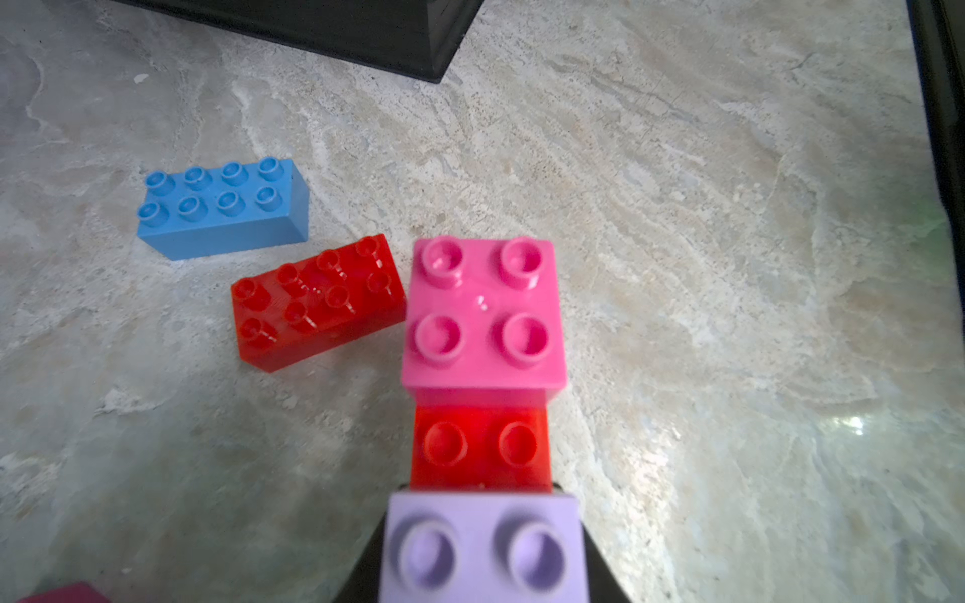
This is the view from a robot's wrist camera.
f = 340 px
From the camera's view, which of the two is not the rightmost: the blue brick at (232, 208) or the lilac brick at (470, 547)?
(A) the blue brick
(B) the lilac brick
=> (A)
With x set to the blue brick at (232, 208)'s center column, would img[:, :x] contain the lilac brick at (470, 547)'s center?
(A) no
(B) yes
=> (A)
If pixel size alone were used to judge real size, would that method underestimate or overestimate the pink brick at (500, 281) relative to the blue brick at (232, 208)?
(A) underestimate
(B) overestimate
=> (B)
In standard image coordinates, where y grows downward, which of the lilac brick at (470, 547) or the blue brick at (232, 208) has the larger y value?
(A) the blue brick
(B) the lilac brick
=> (B)
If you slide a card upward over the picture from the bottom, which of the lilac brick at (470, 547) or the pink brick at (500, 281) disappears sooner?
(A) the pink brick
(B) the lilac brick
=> (B)
